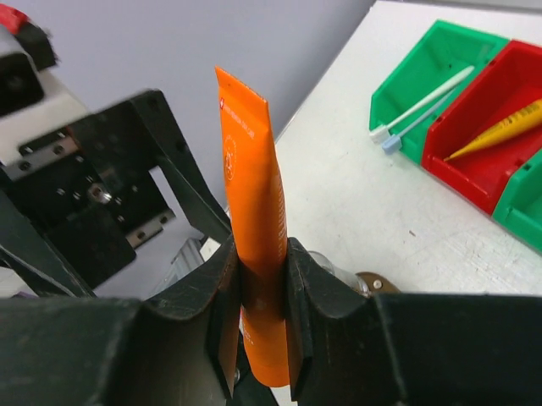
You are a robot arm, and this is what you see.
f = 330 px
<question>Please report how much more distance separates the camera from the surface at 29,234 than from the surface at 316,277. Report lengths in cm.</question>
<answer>The additional distance from the camera to the surface at 29,234, beyond the surface at 316,277, is 8.0 centimeters.</answer>
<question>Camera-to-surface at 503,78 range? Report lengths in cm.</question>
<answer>From the look of it, the surface at 503,78 is 42.5 centimeters from the camera.</answer>
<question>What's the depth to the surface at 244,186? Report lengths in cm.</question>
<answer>From the lens, the surface at 244,186 is about 9.6 centimeters away.</answer>
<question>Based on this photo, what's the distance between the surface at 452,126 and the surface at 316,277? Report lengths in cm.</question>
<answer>The surface at 452,126 and the surface at 316,277 are 43.3 centimeters apart.</answer>
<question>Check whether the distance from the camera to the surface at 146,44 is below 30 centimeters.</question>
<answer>No</answer>
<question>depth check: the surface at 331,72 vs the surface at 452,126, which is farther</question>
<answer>Checking the surface at 331,72 against the surface at 452,126, the farther from the camera turns out to be the surface at 331,72.</answer>
